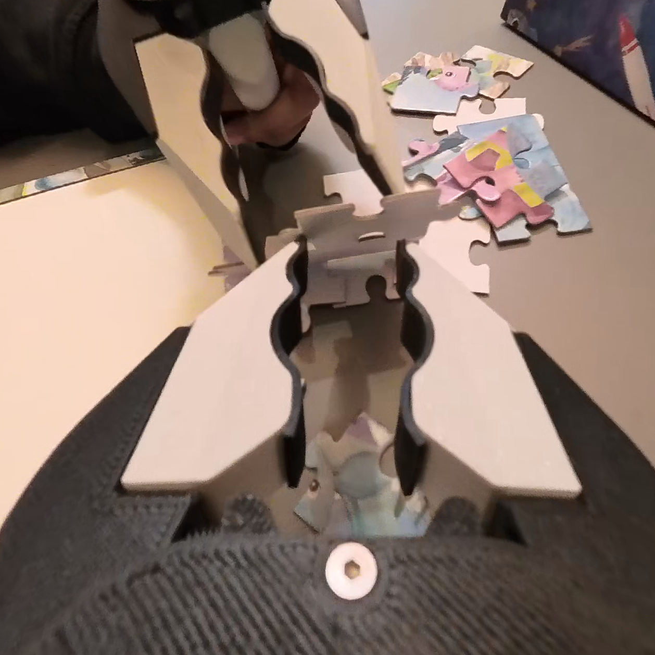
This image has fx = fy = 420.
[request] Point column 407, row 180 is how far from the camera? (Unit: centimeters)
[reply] 23.5 cm
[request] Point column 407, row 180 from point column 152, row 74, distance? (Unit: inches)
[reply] 5.5 in
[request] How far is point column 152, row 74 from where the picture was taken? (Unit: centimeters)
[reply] 15.5 cm
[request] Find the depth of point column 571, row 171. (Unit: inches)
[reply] 8.4 in
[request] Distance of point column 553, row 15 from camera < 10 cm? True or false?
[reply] False
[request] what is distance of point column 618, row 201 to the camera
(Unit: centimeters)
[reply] 20.0 cm
